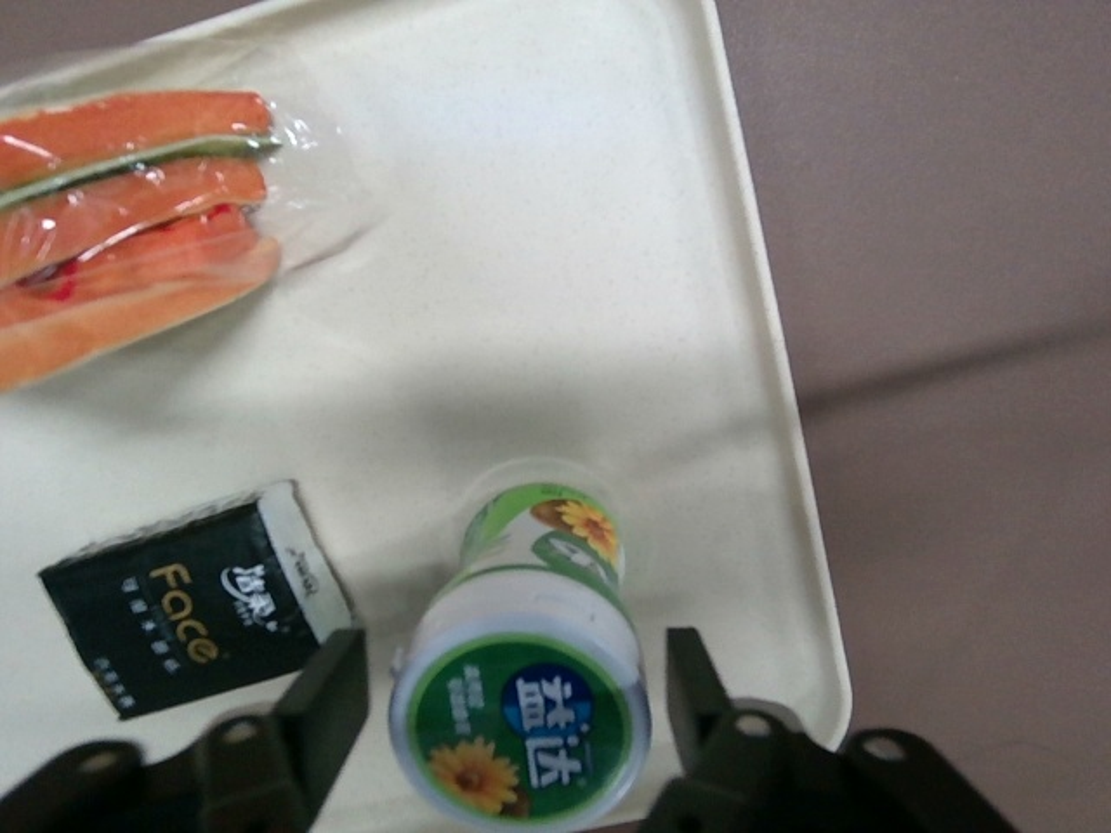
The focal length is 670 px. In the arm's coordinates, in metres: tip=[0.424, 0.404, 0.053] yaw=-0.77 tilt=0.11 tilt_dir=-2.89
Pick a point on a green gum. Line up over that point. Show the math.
Green gum: pixel (521, 669)
Spot straight below the gripper: (521, 647)
Gap right in the image: about 0.004 m
Gap up in the image: about 0.009 m (measured in the arm's xy plane; from this camera angle, the point appears below the landing spot)
Image right, in the arm's axes = (cos(yaw), sin(yaw)) = (cos(-0.77), sin(-0.77)) = (0.718, -0.696)
Image up, in the arm's axes = (-sin(yaw), cos(yaw)) = (0.696, 0.718)
Move = gap right * image right + gap up * image up = 0.004 * (0.718, -0.696) + 0.009 * (0.696, 0.718) = (0.009, 0.004) m
New position = tip + move = (0.424, 0.404) + (0.009, 0.004) = (0.433, 0.408) m
Distance to move = sqrt(0.009^2 + 0.004^2) = 0.010 m
Lined up already (within 0.02 m)? 0.010 < 0.02, so yes
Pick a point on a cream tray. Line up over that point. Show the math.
Cream tray: pixel (573, 262)
Spot straight below the gripper: (521, 647)
Gap right in the image: about 0.011 m
Gap up in the image: about 0.086 m
Image right, in the arm's axes = (cos(yaw), sin(yaw)) = (cos(-0.77), sin(-0.77)) = (0.718, -0.696)
Image up, in the arm's axes = (-sin(yaw), cos(yaw)) = (0.696, 0.718)
Move = gap right * image right + gap up * image up = 0.011 * (0.718, -0.696) + 0.086 * (0.696, 0.718) = (0.068, 0.054) m
New position = tip + move = (0.424, 0.404) + (0.068, 0.054) = (0.492, 0.458) m
Distance to move = sqrt(0.068^2 + 0.054^2) = 0.087 m
Lined up already (within 0.02 m)? 0.087 >= 0.02, so no
